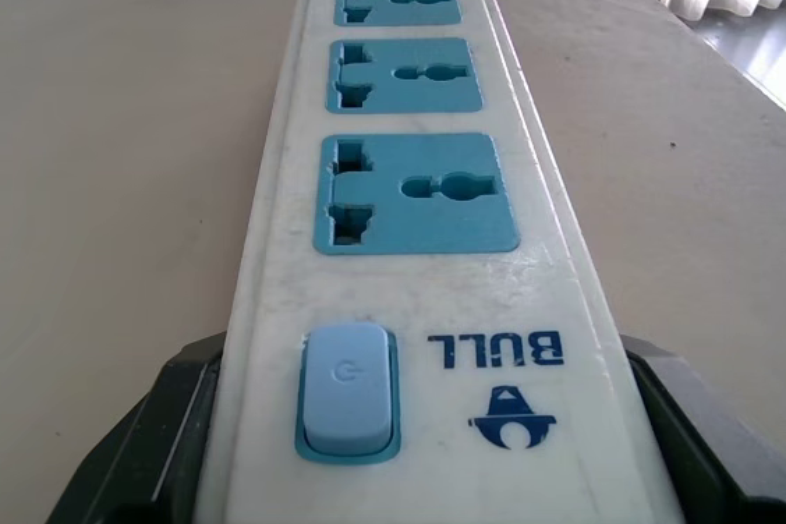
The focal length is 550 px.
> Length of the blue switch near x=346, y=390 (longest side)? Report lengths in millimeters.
About 18 millimeters
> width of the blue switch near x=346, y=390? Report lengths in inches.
About 0.5 inches
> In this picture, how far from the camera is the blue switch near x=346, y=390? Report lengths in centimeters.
About 6.7 centimeters
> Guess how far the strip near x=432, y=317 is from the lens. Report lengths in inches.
About 3.0 inches
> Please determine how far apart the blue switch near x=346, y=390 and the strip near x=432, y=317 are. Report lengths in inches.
About 0.7 inches
